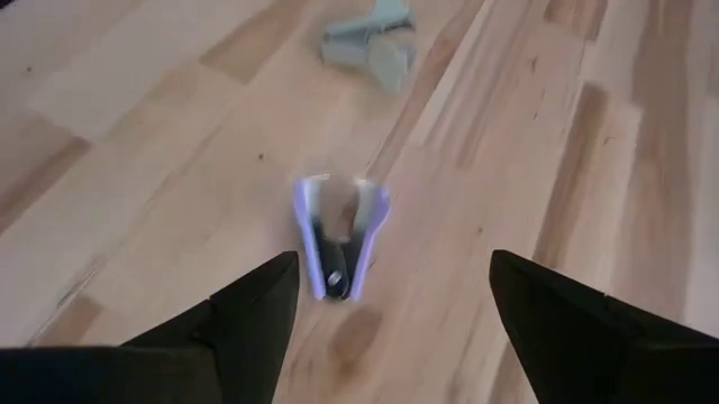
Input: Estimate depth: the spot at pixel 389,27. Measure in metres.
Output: 0.212
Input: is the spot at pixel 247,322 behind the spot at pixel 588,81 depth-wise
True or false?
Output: False.
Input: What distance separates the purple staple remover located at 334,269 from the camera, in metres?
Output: 0.160
